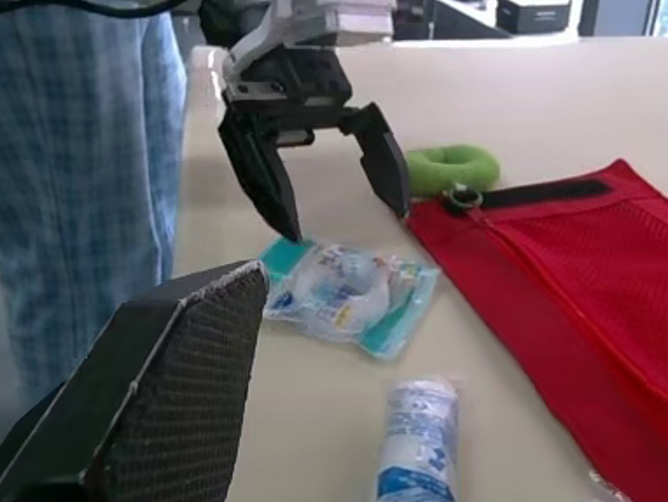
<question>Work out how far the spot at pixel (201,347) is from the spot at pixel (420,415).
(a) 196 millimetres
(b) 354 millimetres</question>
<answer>a</answer>
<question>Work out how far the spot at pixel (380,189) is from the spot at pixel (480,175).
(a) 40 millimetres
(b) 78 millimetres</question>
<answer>b</answer>
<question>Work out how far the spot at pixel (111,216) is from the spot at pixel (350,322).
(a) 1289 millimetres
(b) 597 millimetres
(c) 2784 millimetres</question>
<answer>b</answer>
